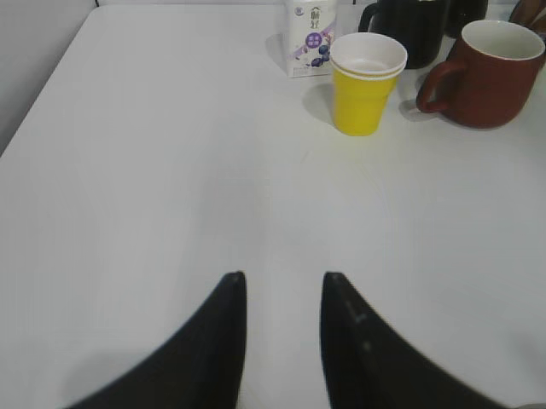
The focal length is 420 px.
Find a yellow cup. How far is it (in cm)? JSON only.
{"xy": [367, 84], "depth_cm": 39.2}
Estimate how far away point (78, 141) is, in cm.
43.3
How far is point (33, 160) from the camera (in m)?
0.414
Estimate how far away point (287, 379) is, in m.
0.275
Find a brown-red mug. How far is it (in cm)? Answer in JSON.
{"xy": [486, 72], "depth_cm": 40.0}
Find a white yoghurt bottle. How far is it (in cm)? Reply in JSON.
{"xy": [309, 38], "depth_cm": 47.8}
